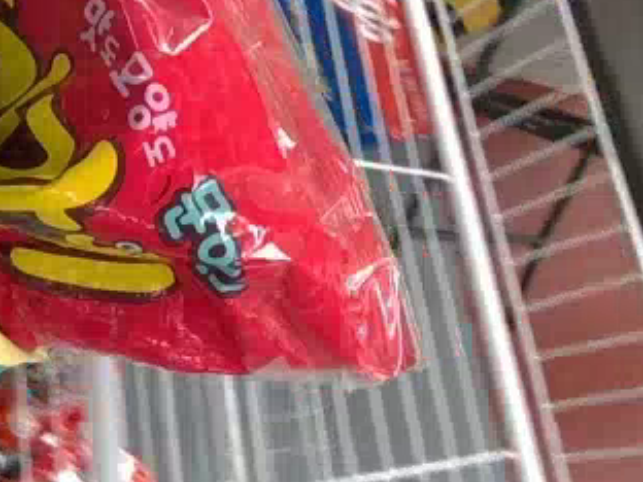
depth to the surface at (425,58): 0.529m
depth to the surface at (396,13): 0.541m
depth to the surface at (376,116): 0.507m
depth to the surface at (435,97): 0.520m
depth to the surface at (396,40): 0.535m
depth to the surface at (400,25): 0.540m
